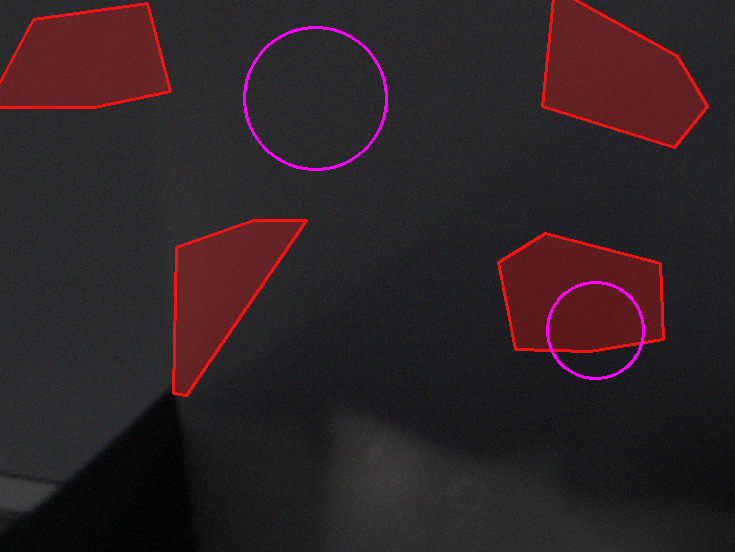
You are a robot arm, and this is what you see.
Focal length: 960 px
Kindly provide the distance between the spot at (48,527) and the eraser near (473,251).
44 millimeters
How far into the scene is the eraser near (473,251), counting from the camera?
91 millimeters
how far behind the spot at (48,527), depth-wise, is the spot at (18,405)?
180 millimeters
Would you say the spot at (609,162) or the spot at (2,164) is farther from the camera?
The spot at (2,164)
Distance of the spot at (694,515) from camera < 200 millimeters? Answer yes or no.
Yes
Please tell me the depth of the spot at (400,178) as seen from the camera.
90 millimeters
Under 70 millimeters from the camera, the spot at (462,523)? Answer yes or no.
No
